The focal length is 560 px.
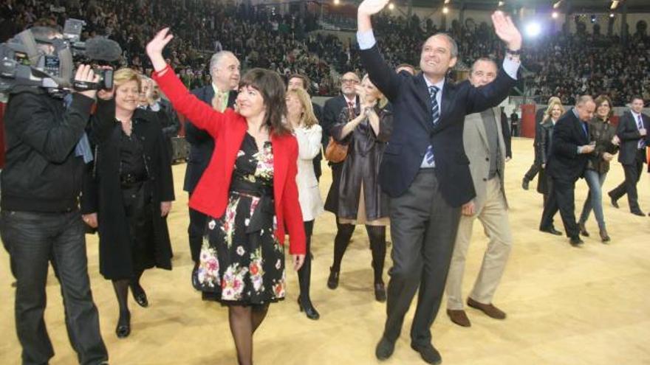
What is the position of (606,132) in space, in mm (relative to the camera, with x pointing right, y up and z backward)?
(3445, 616, -6875)

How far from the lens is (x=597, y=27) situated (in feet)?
110

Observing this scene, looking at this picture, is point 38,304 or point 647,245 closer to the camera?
point 38,304

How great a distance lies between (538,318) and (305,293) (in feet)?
5.86

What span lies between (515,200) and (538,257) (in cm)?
354

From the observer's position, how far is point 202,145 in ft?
13.4

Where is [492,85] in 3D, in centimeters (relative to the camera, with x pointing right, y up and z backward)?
(98, 57, -329)

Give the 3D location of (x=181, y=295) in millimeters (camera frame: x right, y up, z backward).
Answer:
(-1163, -914, -4539)

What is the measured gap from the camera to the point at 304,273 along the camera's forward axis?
13.7 ft

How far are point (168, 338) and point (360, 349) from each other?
1.28m

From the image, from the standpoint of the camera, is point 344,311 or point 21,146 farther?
point 344,311

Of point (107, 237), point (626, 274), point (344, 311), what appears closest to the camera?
point (107, 237)

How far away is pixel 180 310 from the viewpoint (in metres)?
4.23

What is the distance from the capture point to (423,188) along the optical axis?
132 inches

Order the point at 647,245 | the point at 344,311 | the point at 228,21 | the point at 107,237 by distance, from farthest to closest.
1. the point at 228,21
2. the point at 647,245
3. the point at 344,311
4. the point at 107,237

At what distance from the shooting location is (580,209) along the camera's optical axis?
28.5 ft

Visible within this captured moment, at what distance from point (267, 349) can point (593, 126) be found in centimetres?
525

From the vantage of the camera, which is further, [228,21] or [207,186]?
[228,21]

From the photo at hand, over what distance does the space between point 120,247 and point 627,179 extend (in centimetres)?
769

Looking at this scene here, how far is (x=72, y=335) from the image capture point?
119 inches

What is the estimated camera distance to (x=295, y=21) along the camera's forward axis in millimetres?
26203

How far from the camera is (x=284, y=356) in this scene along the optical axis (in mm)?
3520

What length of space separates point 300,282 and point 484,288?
1429mm
